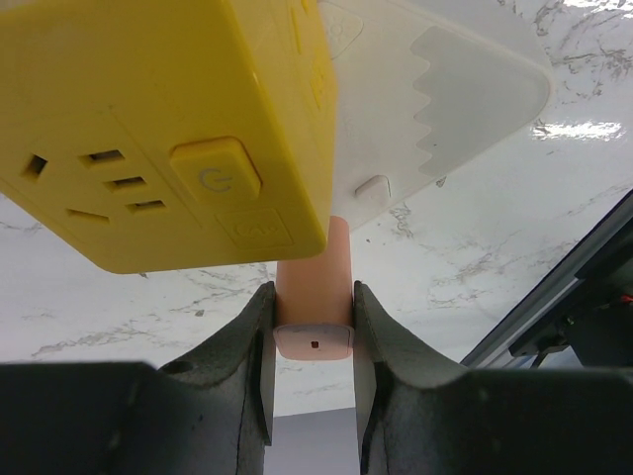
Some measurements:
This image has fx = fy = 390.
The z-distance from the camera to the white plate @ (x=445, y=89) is 4.6 inches.
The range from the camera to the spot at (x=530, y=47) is 4.3 inches.
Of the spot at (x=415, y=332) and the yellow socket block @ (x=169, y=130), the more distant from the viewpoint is the spot at (x=415, y=332).
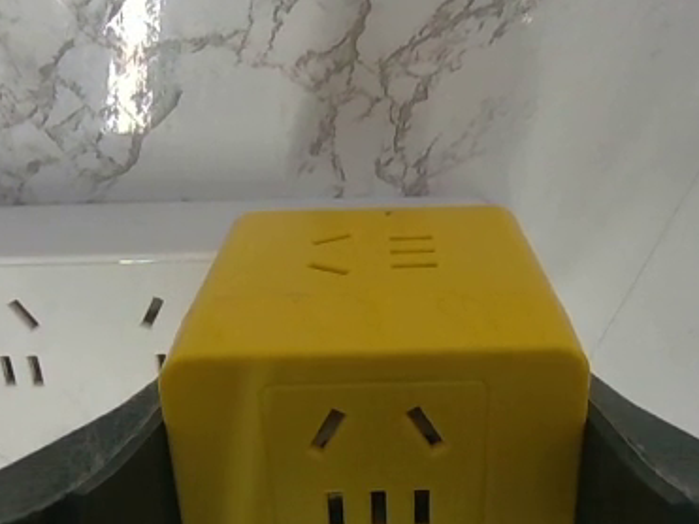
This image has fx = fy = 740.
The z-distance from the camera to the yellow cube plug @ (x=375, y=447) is 4.1 inches.
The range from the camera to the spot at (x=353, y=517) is 4.3 inches.
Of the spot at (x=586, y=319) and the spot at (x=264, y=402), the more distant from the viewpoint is the spot at (x=586, y=319).
